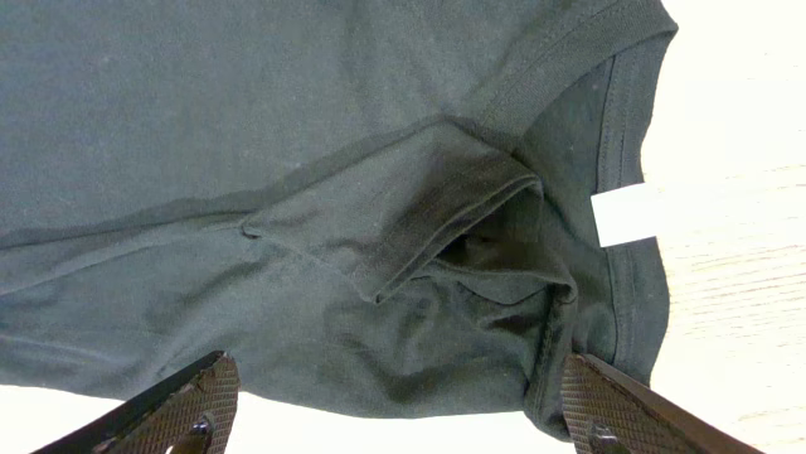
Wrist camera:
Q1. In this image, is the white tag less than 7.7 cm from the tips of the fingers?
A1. no

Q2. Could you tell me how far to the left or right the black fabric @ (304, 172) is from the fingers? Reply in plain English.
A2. Should be 5.6 cm left.

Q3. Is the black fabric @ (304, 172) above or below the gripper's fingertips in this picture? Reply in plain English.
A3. The black fabric @ (304, 172) appears above the gripper's fingertips in the picture.

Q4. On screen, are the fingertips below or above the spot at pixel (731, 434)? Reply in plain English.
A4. In the image, the fingertips are above the spot at pixel (731, 434).

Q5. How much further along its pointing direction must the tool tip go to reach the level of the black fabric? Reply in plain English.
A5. About 15.7 cm, forward only.

